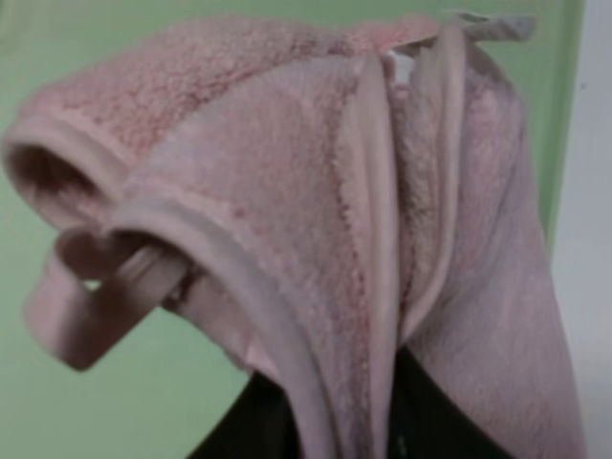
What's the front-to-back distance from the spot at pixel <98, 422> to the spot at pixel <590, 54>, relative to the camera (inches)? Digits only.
1.6
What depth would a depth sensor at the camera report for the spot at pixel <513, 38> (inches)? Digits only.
9.7
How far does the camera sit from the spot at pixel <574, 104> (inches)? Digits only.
9.5
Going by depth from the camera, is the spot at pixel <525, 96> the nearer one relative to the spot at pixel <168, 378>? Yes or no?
No.
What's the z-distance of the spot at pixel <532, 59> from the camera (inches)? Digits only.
9.7
